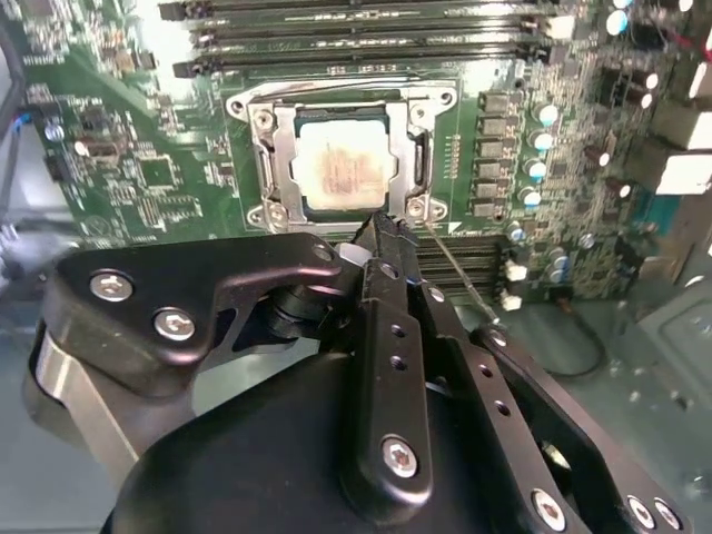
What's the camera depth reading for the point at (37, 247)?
Around 10.1 in.

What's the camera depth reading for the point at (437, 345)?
Around 4.1 in.

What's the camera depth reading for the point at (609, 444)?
Around 3.6 in.

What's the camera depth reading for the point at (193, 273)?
Around 3.2 in.

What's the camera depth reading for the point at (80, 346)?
Around 2.6 in.

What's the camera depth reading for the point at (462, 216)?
Around 9.0 in.

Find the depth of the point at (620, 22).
Around 6.8 in.

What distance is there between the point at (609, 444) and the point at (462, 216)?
Around 6.0 in.

